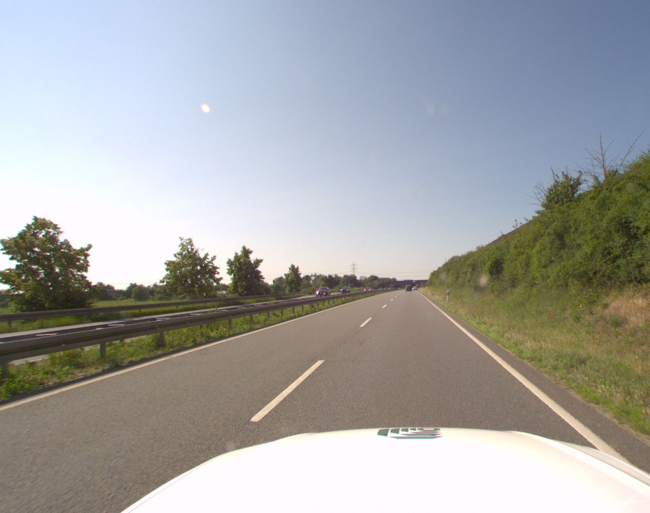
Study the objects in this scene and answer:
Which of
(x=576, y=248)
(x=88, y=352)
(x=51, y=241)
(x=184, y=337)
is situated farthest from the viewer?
(x=51, y=241)

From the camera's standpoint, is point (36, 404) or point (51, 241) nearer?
point (36, 404)

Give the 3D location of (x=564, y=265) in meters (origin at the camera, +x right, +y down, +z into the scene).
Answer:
(8.72, 0.31, 12.58)

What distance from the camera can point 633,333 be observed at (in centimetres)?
797

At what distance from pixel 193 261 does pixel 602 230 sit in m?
36.7

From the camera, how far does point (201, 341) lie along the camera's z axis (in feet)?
40.3

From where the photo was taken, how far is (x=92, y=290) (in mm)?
27912

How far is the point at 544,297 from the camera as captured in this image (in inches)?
622

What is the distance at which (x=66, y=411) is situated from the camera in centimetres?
556

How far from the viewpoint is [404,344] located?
9.41 metres

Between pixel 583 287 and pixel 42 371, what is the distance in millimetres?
16015

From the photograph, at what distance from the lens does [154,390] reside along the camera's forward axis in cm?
642

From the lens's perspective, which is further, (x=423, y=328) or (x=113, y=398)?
(x=423, y=328)

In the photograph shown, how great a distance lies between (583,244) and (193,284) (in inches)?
1388

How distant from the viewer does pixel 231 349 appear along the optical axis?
10.0 m

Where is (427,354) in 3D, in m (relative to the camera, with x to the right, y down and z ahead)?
(2.21, 2.07, 7.81)

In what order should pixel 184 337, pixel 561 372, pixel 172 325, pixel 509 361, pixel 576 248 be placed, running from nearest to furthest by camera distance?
pixel 561 372
pixel 509 361
pixel 172 325
pixel 184 337
pixel 576 248

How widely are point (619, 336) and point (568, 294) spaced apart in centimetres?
601

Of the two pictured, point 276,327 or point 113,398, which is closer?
point 113,398

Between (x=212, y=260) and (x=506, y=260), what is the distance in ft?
98.6

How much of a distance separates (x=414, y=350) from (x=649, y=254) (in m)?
7.14

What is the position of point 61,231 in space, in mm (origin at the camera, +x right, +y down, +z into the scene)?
(-15406, -1308, 27316)

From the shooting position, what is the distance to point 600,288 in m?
11.5
